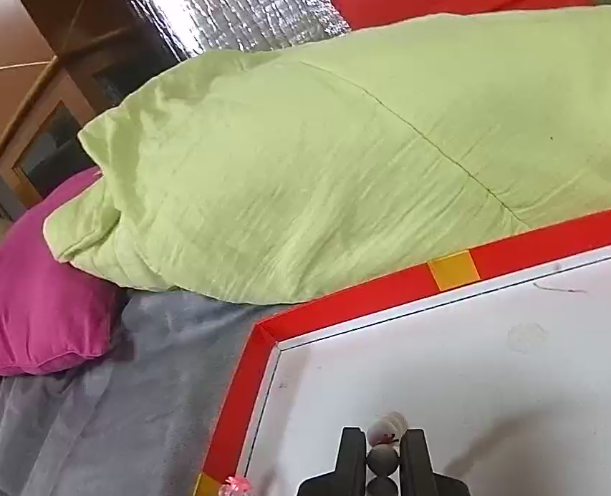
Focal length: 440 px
depth of the point at (516, 198) (centimeters): 24
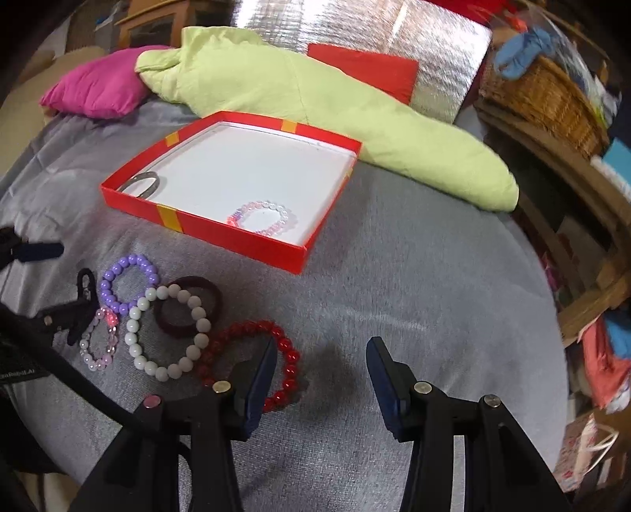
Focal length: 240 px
depth of the point at (295, 438) (centimeters): 12
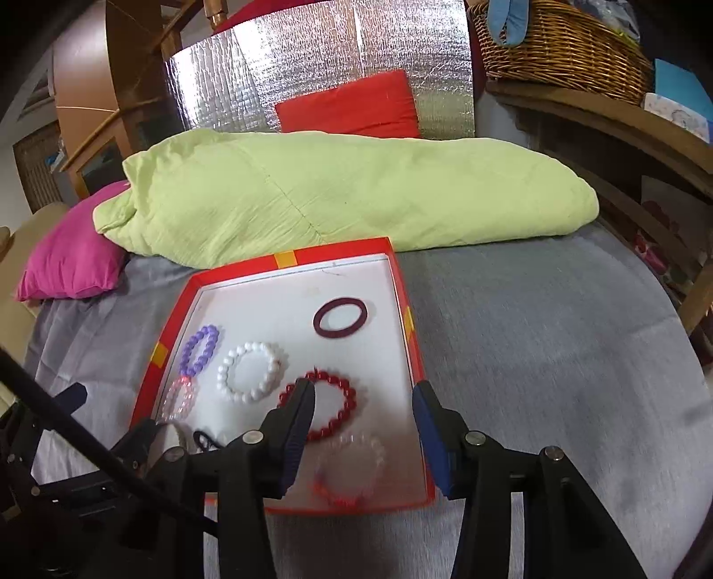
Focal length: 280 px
depth of the point at (391, 153) (centimeters): 31
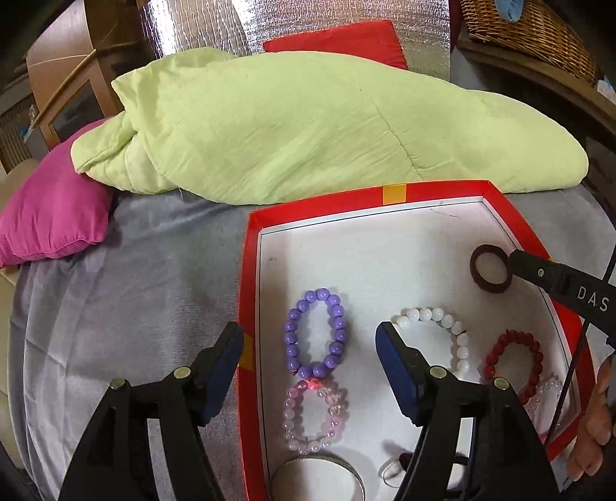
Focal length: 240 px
depth of the point at (332, 304) (centimeters): 17
